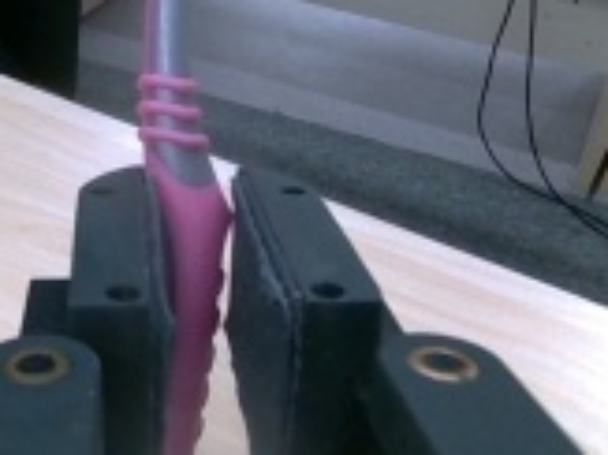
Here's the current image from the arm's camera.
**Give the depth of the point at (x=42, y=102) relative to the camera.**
51.4 cm

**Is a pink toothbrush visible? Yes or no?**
yes

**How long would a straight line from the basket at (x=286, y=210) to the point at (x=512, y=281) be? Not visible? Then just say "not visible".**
not visible

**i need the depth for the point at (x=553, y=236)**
159.0 cm

